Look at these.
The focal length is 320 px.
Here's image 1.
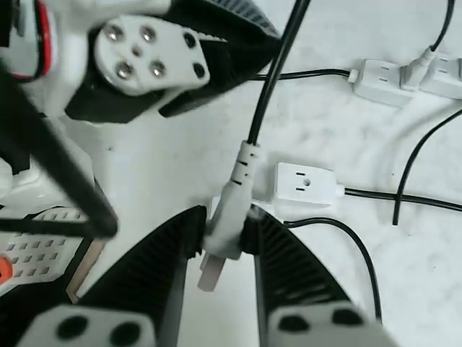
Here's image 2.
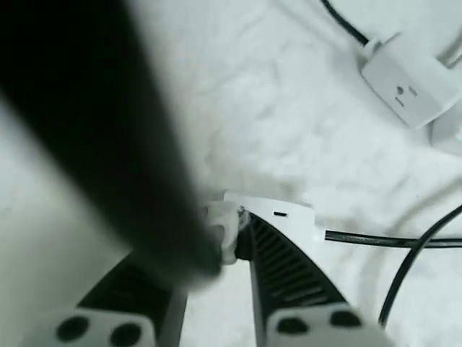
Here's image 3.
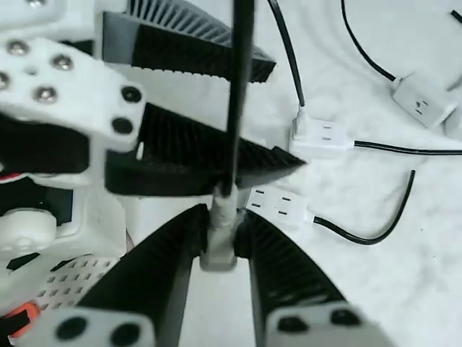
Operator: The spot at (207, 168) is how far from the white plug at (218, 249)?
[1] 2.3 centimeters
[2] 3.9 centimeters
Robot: [2] 3.9 centimeters
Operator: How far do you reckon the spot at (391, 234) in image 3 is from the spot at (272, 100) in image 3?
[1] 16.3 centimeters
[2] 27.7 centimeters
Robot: [1] 16.3 centimeters
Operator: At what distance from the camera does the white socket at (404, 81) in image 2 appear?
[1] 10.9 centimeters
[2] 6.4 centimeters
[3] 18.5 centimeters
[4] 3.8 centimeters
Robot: [3] 18.5 centimeters
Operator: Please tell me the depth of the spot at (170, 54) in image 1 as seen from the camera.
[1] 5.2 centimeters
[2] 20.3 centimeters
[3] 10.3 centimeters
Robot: [3] 10.3 centimeters
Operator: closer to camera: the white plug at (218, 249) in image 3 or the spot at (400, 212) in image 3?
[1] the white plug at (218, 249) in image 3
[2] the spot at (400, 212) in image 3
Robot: [1] the white plug at (218, 249) in image 3
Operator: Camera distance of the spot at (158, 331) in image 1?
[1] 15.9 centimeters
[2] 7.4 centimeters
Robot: [2] 7.4 centimeters
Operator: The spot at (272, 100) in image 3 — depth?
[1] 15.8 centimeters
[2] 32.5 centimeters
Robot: [2] 32.5 centimeters
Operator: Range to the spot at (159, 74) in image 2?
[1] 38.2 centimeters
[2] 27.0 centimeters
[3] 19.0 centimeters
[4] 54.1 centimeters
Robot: [3] 19.0 centimeters
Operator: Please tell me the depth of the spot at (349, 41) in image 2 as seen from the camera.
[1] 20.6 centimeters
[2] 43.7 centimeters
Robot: [1] 20.6 centimeters
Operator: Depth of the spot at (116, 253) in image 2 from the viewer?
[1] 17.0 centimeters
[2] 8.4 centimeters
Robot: [1] 17.0 centimeters
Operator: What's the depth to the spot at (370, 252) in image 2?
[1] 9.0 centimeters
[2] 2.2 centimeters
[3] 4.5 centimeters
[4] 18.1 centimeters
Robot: [4] 18.1 centimeters
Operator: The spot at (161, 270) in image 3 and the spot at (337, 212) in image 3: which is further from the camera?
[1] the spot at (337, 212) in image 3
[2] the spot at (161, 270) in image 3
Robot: [1] the spot at (337, 212) in image 3
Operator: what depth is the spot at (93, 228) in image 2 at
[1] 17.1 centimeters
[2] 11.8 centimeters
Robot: [1] 17.1 centimeters
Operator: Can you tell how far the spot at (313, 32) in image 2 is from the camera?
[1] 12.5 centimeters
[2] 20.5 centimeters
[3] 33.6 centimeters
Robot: [2] 20.5 centimeters
